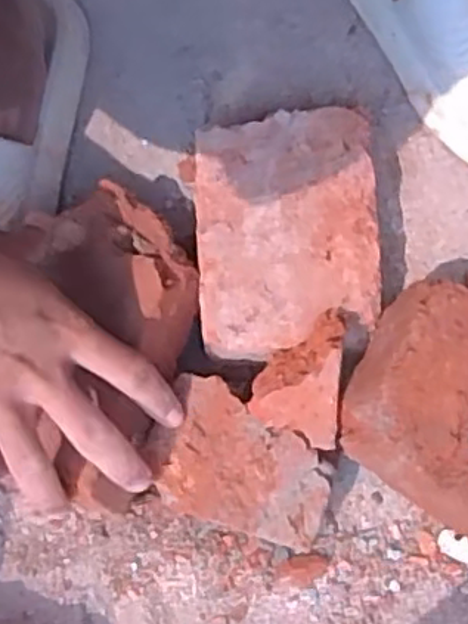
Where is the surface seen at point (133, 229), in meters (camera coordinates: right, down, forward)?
(-0.057, -0.047, 0.498)

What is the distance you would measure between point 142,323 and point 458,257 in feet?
0.70

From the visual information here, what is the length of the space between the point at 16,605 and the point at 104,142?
302 millimetres

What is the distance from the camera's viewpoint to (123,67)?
60.2 centimetres

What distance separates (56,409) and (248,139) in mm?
208

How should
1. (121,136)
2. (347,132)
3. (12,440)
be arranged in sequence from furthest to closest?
(121,136) → (347,132) → (12,440)

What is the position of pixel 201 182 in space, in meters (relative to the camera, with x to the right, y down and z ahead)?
(-0.018, -0.076, 0.507)

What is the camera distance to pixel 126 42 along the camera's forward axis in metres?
0.61

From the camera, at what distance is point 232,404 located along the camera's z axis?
1.515 feet

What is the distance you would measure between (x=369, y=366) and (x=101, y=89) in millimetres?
283

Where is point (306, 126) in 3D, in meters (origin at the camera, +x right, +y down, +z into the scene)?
(0.044, -0.111, 0.511)

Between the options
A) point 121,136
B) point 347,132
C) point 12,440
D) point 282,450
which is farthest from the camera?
point 121,136

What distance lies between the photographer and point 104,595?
483 mm

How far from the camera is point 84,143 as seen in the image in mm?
577

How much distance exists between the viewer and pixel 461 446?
42.8 cm

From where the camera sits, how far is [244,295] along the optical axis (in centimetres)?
48.7

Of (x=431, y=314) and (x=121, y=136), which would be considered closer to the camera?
(x=431, y=314)

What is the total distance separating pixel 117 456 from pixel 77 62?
30.2 centimetres

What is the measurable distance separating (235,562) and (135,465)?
3.80 inches

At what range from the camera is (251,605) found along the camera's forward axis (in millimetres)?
473

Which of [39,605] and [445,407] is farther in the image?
[39,605]

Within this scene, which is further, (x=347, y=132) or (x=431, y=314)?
(x=347, y=132)

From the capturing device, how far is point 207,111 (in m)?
0.60
